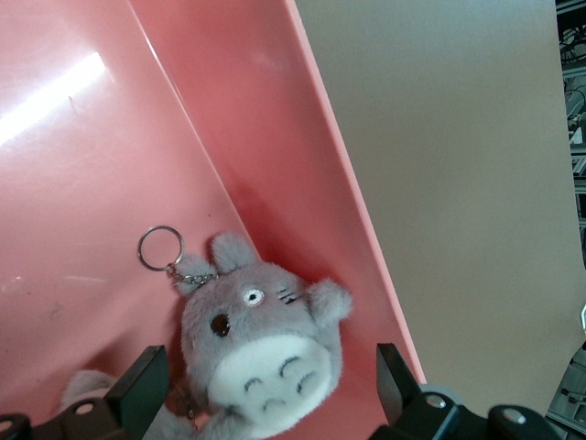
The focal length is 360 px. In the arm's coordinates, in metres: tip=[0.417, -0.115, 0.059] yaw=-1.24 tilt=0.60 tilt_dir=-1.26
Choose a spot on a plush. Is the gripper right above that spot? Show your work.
Plush: at (261, 346)
Going straight down, the gripper lands at: (271, 350)
Error right in the image: about -0.003 m
Error up in the image: about 0.002 m
Image right, in the arm's axes = (cos(yaw), sin(yaw)) = (cos(-1.24), sin(-1.24)) = (0.325, -0.946)
Image up, in the arm's axes = (-sin(yaw), cos(yaw)) = (0.946, 0.325)
Move = error right * image right + error up * image up = -0.003 * (0.325, -0.946) + 0.002 * (0.946, 0.325) = (0.001, 0.003) m
Target = tip + move = (0.417, -0.115) + (0.001, 0.003) = (0.418, -0.112) m
Length of the move = sqrt(0.001^2 + 0.003^2) = 0.003 m
Lined up (within 0.02 m)? 0.003 < 0.02, so yes
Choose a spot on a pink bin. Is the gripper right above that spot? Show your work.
Pink bin: at (179, 114)
Going straight down, the gripper lands at: (271, 350)
Error right in the image: about -0.017 m
Error up in the image: about 0.113 m
Image right, in the arm's axes = (cos(yaw), sin(yaw)) = (cos(-1.24), sin(-1.24)) = (0.325, -0.946)
Image up, in the arm's axes = (-sin(yaw), cos(yaw)) = (0.946, 0.325)
Move = error right * image right + error up * image up = -0.017 * (0.325, -0.946) + 0.113 * (0.946, 0.325) = (0.101, 0.053) m
Target = tip + move = (0.417, -0.115) + (0.101, 0.053) = (0.518, -0.062) m
Length of the move = sqrt(0.101^2 + 0.053^2) = 0.114 m
Lined up (within 0.02 m)? 0.114 >= 0.02, so no
